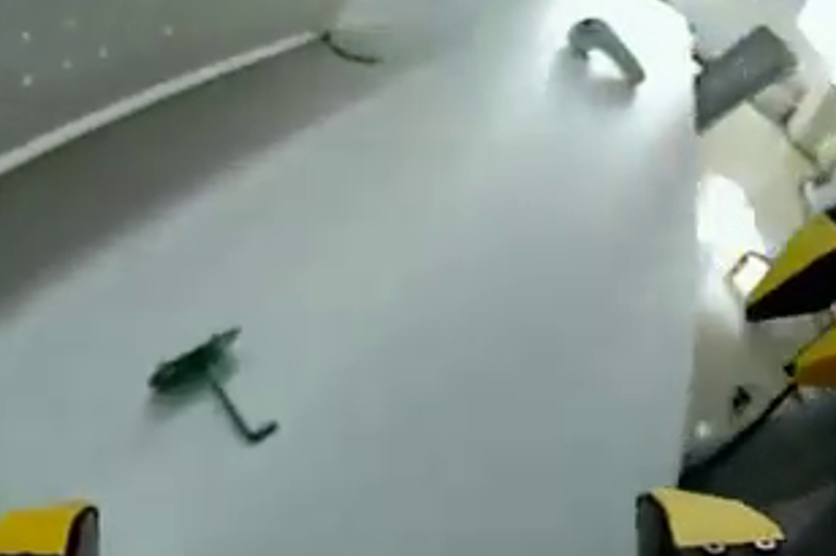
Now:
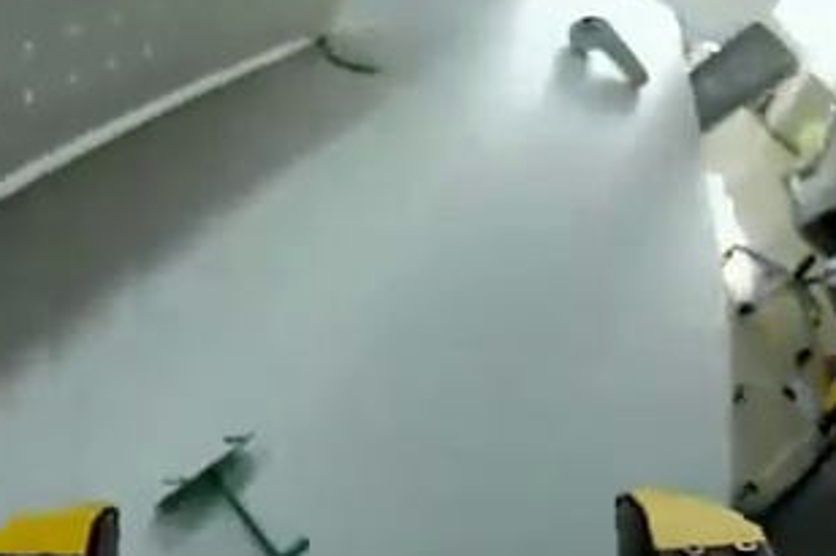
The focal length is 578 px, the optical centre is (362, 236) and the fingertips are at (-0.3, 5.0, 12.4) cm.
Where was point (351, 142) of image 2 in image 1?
[351, 122]
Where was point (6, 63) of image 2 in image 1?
[8, 50]
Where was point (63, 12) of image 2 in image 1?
[60, 6]
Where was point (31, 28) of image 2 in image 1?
[28, 21]
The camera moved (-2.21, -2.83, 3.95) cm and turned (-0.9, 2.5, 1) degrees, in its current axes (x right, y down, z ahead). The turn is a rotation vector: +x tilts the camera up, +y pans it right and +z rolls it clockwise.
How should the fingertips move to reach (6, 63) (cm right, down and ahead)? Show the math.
Match in image 1: (8, 50)
Lens distortion: too large to triangulate
Depth by eye ≈ 20.0 cm
Right of the camera ≈ -14.8 cm
Down from the camera ≈ -7.2 cm
Offset = (right, down, depth) - fingertips = (-14.8, -7.2, 20.0) - (-0.3, 5.0, 12.4) = (-14.5, -12.2, 7.6) cm
If I closed now, would that point be between the fingertips? no
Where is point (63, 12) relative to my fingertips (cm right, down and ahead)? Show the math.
Match in image 1: (60, 6)
Lens distortion: too large to triangulate
Depth by eye ≈ 21.4 cm
Right of the camera ≈ -13.0 cm
Down from the camera ≈ -9.8 cm
Offset = (right, down, depth) - fingertips = (-13.0, -9.8, 21.4) - (-0.3, 5.0, 12.4) = (-12.7, -14.8, 9.0) cm
If I closed now, would that point be between the fingertips? no
